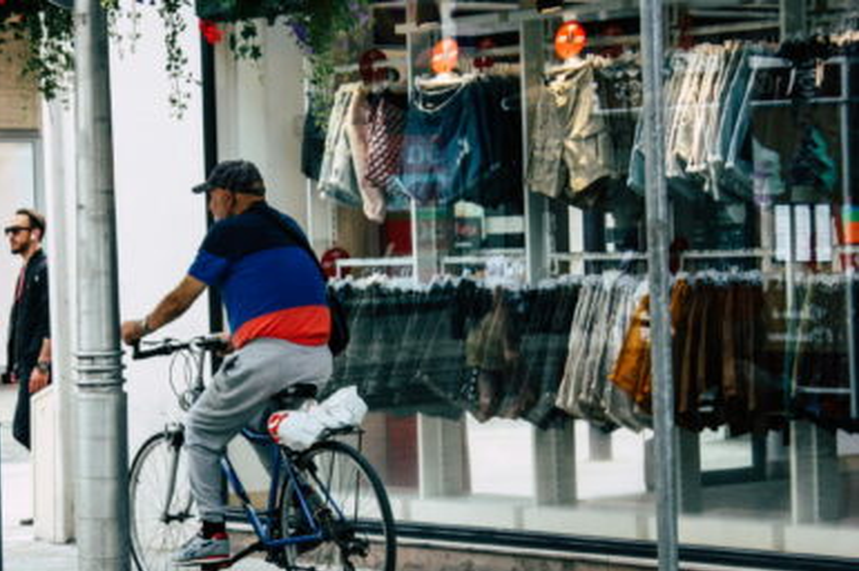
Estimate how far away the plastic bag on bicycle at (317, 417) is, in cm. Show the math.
Edge pixels: (271, 438), (365, 403)
Physical size ≈ 38.6 cm
Size in pixels = sqrt((365 - 271)^2 + (438 - 403)^2) = 100 px
Focal length ≈ 4320 px
Distance from the camera = focal length * physical size / size in pixels = 4320 * 38.6 / 100 = 1667.5 cm
